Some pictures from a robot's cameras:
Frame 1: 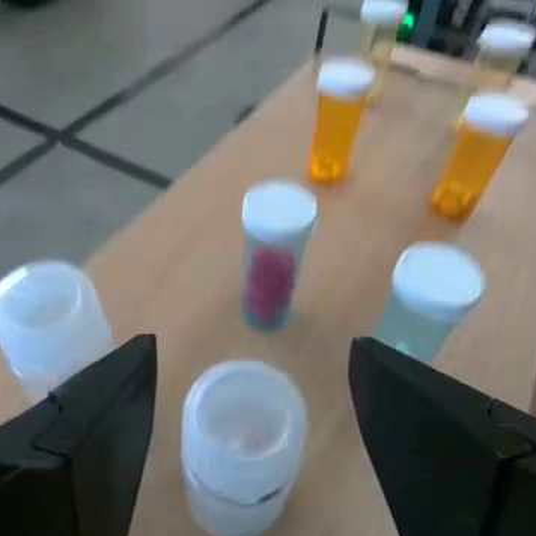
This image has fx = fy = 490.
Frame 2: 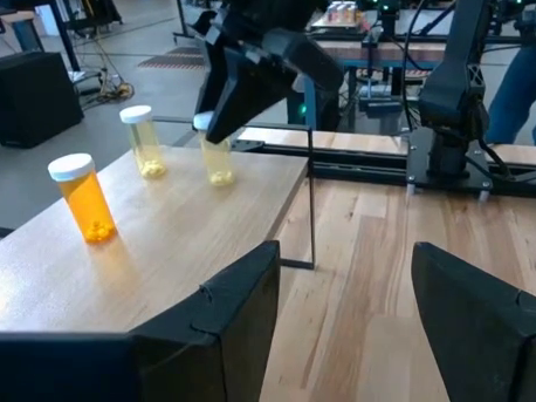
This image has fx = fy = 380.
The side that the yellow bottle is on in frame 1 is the right.
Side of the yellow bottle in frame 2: left.
